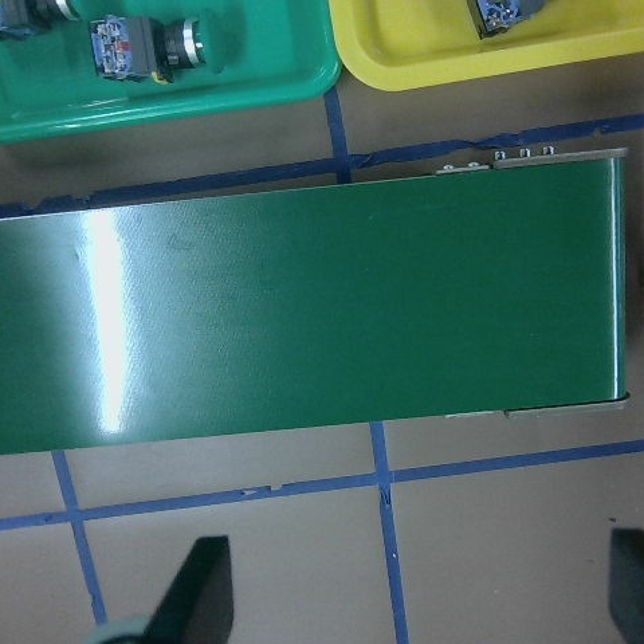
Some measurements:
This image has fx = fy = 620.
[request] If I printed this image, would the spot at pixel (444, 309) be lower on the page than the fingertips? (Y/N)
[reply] N
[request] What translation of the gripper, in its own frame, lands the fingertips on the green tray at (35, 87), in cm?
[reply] left by 23.7, up by 18.5 and forward by 27.7
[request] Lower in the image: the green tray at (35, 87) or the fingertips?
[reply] the fingertips
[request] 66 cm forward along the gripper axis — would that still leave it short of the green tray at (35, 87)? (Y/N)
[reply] N
